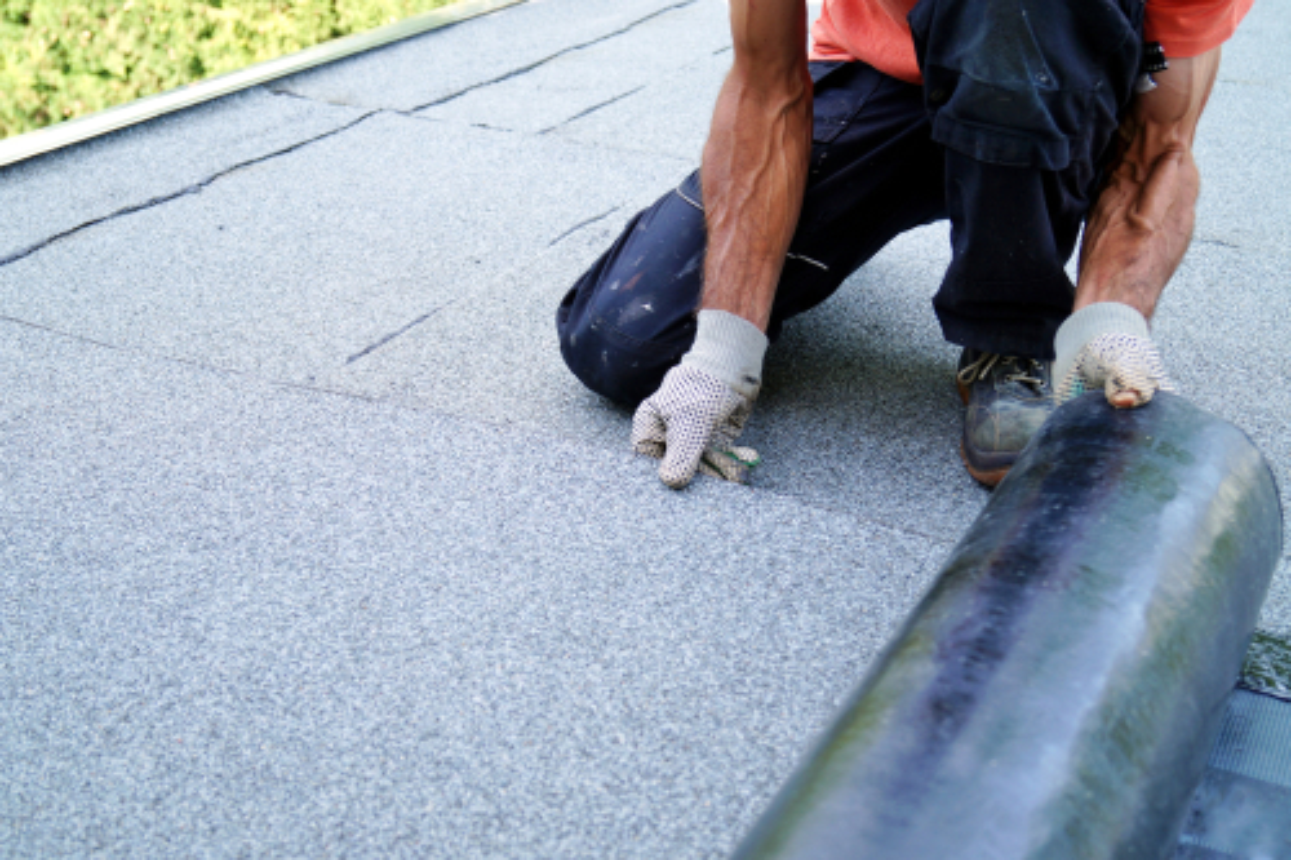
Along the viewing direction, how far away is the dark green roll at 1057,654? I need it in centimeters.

I'd estimate 126.0 cm.

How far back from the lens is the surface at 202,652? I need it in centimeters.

160.3 cm.

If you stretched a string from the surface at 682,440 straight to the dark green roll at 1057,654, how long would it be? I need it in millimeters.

Just about 663 mm.

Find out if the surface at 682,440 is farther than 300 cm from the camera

Nope

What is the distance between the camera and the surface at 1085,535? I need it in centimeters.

Approximately 134.2 cm.

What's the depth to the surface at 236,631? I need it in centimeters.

Maybe 162.6 cm.

